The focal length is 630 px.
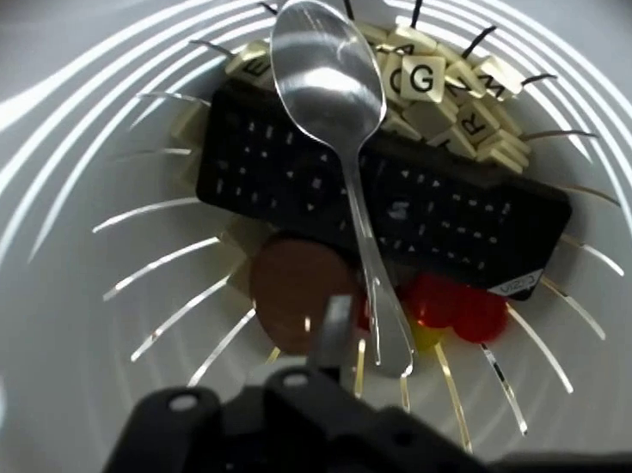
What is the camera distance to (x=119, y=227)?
282 millimetres

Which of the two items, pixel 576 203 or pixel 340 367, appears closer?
pixel 340 367

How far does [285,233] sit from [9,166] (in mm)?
123

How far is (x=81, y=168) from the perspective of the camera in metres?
0.241

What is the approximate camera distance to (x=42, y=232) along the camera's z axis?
0.233 meters

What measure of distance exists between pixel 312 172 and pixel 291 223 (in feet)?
0.087

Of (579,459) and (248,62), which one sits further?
(248,62)

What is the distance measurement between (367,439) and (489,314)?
0.230 meters

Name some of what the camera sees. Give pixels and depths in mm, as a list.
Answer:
- shiny metal spoon (347, 148): 262 mm
- black remote (426, 203): 270 mm

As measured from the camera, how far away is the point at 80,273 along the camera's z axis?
26.3cm

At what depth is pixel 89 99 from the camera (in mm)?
211

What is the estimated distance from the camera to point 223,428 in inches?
4.38

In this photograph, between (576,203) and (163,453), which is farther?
(576,203)

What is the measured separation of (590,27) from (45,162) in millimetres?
172

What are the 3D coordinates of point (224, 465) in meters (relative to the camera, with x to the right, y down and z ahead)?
(-0.015, 0.040, 0.113)

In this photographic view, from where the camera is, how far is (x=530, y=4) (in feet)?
0.548

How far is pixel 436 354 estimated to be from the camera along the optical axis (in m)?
0.326

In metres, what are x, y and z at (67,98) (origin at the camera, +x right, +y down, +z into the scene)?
(-0.073, -0.041, 0.202)
